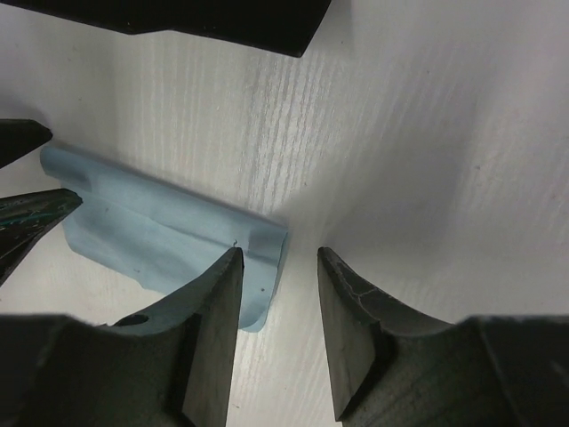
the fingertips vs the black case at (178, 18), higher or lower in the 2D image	lower
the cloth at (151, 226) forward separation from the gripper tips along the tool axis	2.8 centimetres
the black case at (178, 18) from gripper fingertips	9.4 centimetres
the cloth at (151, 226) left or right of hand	left
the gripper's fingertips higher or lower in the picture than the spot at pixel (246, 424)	higher
